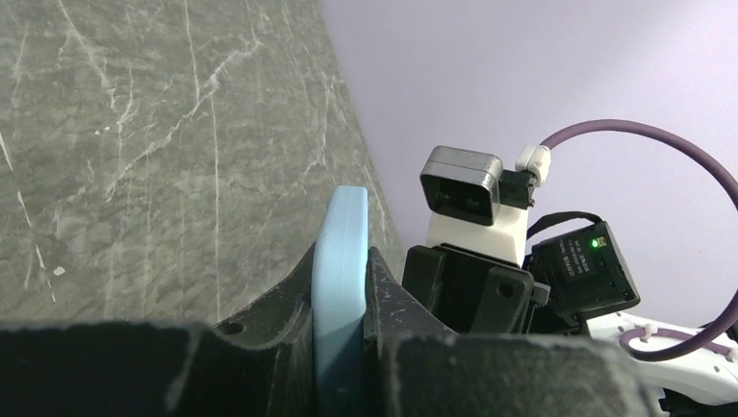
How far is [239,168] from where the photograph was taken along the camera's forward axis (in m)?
0.481

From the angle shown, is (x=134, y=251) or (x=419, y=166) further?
(x=419, y=166)

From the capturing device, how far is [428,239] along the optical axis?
259 mm

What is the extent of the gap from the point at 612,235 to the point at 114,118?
0.410m

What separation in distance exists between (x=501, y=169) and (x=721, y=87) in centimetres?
61.4

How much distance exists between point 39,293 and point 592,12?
2.601 feet

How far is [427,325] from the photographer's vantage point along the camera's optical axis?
80 millimetres

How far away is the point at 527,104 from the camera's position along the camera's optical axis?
2.367ft

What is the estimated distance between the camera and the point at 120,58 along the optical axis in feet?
1.264

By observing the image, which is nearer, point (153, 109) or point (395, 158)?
point (153, 109)

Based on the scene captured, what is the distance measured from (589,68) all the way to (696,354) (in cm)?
47.5

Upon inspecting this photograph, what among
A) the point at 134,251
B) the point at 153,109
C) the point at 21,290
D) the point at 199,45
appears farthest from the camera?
the point at 199,45

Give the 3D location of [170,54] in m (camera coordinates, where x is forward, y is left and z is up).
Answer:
(0.442, 0.214, 0.167)

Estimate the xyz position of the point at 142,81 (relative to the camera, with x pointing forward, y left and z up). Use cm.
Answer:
(40.0, 22.1, 12.5)

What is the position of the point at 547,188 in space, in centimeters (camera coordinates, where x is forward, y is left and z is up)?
(72.7, -31.3, 3.5)

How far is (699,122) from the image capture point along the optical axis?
627 mm

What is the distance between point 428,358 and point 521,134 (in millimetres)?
761

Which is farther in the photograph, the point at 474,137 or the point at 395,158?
the point at 395,158

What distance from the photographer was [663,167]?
25.71 inches

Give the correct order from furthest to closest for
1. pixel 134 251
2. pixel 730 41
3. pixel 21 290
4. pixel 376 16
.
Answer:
pixel 376 16 > pixel 730 41 > pixel 134 251 > pixel 21 290

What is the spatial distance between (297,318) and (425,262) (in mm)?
161

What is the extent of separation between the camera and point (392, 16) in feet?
2.622

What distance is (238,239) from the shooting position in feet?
1.464
